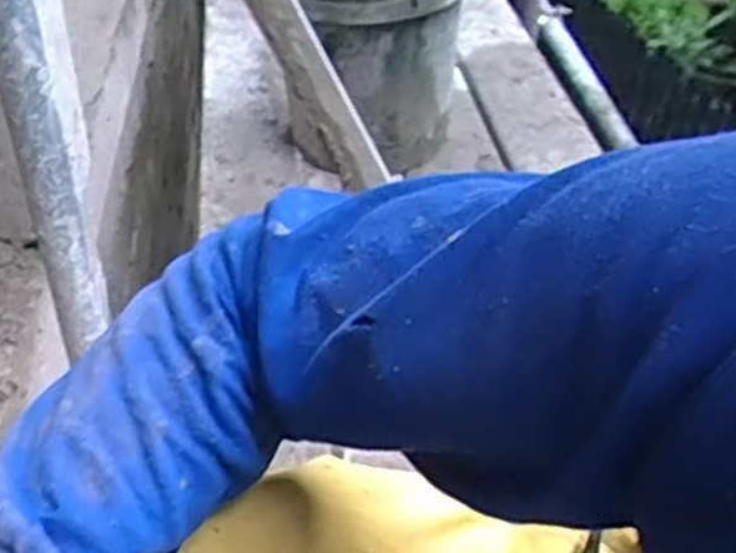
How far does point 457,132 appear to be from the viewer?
1.569 meters

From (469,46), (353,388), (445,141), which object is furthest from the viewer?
(469,46)

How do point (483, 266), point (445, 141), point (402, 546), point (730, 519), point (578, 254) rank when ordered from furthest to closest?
point (445, 141), point (402, 546), point (483, 266), point (578, 254), point (730, 519)

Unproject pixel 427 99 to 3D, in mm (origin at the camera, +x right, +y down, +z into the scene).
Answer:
(90, -278, 1417)

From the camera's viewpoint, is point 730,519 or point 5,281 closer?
point 730,519

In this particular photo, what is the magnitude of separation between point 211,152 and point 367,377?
125.8cm

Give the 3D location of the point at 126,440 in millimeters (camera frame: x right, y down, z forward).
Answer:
(-89, 61, 326)

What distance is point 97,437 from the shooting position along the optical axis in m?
0.323

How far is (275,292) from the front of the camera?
0.342 metres

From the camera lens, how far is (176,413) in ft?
1.104

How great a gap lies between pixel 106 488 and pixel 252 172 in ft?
3.860

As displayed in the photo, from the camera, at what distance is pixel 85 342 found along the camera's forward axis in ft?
3.179

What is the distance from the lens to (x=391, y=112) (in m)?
1.396

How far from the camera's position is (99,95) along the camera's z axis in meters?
1.641

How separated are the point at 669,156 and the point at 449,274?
0.235ft

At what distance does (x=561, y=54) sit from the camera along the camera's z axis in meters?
2.296

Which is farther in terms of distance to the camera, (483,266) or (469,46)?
(469,46)

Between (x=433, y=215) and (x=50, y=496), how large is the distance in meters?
0.168

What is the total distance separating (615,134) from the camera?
1972 millimetres

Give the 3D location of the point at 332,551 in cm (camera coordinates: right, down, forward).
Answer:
(-1.7, 12.7, 42.5)

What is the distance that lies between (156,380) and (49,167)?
21.77 inches

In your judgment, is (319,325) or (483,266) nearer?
(483,266)

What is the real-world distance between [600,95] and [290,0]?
1187 millimetres
